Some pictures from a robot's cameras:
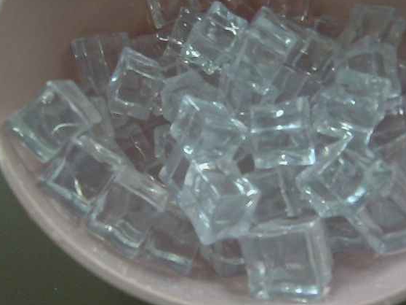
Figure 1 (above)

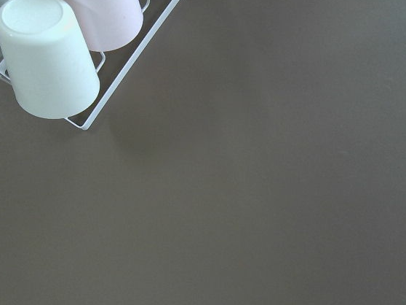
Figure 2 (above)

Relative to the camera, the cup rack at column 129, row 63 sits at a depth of 40.7 cm.
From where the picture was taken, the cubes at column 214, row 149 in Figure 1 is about 13.9 cm away.
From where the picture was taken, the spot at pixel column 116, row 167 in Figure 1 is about 12.5 cm away.
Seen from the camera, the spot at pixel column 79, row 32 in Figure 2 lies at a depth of 27.0 cm.
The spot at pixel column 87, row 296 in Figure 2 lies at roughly 37.8 cm from the camera.
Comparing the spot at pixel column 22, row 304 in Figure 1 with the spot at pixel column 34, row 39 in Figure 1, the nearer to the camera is the spot at pixel column 34, row 39 in Figure 1.
